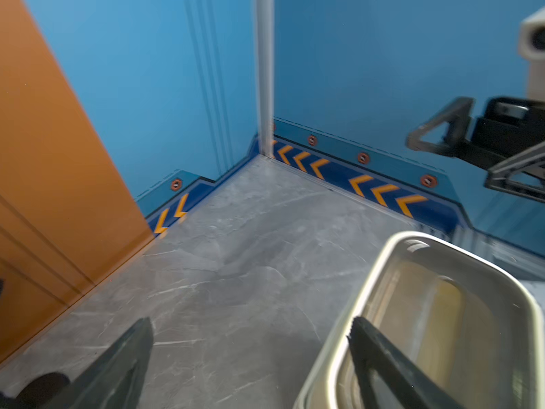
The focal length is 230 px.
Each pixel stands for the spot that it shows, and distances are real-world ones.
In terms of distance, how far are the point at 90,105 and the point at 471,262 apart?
663 mm

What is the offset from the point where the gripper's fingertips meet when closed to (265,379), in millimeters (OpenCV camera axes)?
(-9, 294, 390)

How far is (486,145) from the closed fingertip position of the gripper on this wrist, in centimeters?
33.9

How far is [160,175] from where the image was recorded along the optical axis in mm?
667

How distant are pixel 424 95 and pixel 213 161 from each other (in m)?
0.650

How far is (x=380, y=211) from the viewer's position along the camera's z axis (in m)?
0.843

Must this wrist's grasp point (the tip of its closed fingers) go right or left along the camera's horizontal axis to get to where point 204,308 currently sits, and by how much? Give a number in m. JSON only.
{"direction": "left", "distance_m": 0.167}

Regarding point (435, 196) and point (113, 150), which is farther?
point (435, 196)

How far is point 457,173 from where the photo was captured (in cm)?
67.5

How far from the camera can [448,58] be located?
55.4 centimetres

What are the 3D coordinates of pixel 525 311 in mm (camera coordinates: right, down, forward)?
(205, 82, 208)

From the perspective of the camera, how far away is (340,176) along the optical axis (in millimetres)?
914

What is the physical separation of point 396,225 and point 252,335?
0.541 m

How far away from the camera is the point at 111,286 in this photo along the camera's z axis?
60.9 cm

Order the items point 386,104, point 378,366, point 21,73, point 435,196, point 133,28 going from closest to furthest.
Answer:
point 378,366 → point 21,73 → point 133,28 → point 386,104 → point 435,196

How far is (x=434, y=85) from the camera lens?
59.6cm

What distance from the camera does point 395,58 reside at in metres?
0.605

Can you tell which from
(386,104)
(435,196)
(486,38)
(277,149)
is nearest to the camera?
(486,38)

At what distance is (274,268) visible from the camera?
66.0 cm

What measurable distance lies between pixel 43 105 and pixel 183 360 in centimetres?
56.2

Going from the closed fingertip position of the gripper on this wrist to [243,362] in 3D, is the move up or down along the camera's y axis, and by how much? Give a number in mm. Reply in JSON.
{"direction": "down", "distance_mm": 275}

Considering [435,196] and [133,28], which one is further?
[435,196]

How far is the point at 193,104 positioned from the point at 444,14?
62.6 cm

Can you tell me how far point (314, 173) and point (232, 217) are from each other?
1.346 ft

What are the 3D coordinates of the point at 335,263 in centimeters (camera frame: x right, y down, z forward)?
(17.3, 15.8, 67.2)

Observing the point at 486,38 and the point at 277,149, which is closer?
the point at 486,38

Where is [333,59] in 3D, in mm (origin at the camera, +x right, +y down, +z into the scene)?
(176, -401, 690)
